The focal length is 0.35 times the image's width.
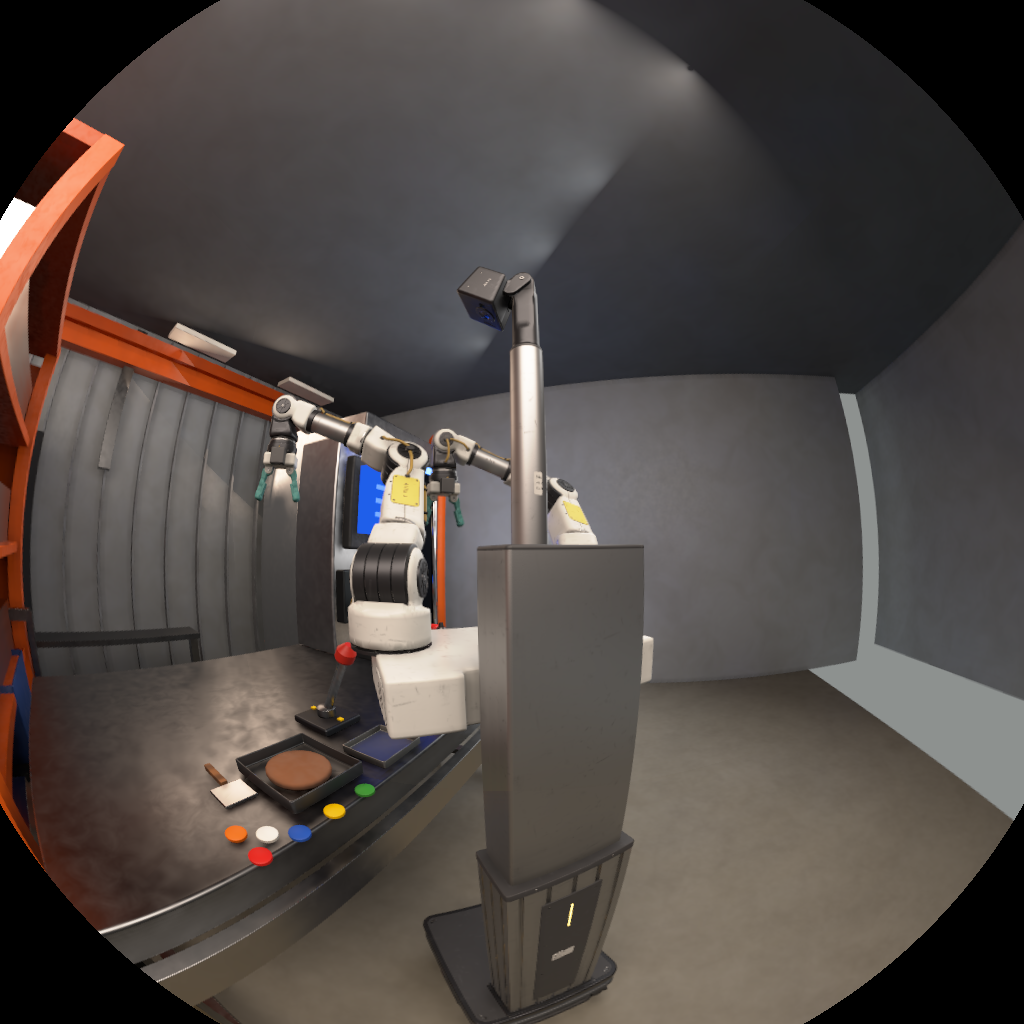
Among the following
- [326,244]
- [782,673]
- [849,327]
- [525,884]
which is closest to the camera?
[525,884]

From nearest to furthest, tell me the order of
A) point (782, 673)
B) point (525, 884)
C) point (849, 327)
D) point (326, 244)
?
point (525, 884) → point (326, 244) → point (849, 327) → point (782, 673)

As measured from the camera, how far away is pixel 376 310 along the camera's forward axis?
2.367 meters

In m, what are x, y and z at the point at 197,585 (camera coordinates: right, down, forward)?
(-2.954, 0.690, 2.363)

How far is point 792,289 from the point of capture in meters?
1.720

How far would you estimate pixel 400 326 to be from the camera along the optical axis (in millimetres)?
2625

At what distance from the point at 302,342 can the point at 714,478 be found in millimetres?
4198

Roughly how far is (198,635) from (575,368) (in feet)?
13.498

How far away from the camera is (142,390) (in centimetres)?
179.0

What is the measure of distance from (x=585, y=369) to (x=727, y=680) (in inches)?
139.20

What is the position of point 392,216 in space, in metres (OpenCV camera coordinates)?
(-0.691, -1.708, 1.471)

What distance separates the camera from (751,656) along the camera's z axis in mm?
2831

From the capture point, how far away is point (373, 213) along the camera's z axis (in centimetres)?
142.1

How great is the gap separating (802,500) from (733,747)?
8.371 feet

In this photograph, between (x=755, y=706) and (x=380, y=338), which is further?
(x=380, y=338)

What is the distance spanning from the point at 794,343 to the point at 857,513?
1.939m

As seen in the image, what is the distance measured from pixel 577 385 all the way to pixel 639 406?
73.3 centimetres

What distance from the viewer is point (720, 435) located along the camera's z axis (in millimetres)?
3190

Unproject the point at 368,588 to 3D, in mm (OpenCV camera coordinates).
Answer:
(-202, 108, 465)

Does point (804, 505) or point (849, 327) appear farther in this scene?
point (804, 505)

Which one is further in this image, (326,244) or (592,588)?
(326,244)

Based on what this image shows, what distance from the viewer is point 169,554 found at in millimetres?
2143

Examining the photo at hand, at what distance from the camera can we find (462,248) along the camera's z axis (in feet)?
5.930
